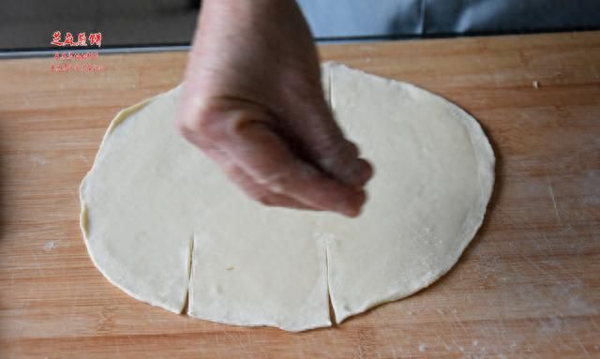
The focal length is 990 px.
distance camera to the flattened dough at (288, 248): 73.3 centimeters
object length the flattened dough at (288, 248): 31.0 centimeters
